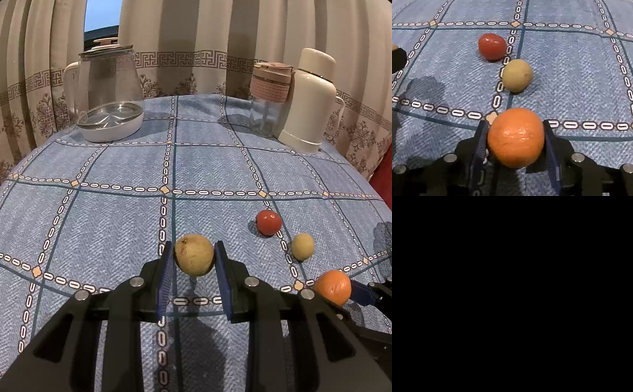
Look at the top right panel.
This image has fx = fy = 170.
Depth of the small pale fruit @ (516, 76) from the viewer? Give it in cm.
Answer:
13.8 cm
depth from camera for the red tomato @ (492, 46)
Give it in cm.
Answer:
16.0 cm
The red tomato @ (492, 46) from the small pale fruit @ (516, 76), distance? Give it in cm.
Answer:
4.5 cm
What's the z-distance of point (413, 160) from the camera? Give it in cm.
Answer:
12.1 cm
Determine whether point (507, 180) or point (580, 100) is closer to the camera.
Answer:
Point (507, 180)
Please determine how far apart point (612, 46) and point (547, 84) are. Give it in cm.
Answer:
10.1 cm
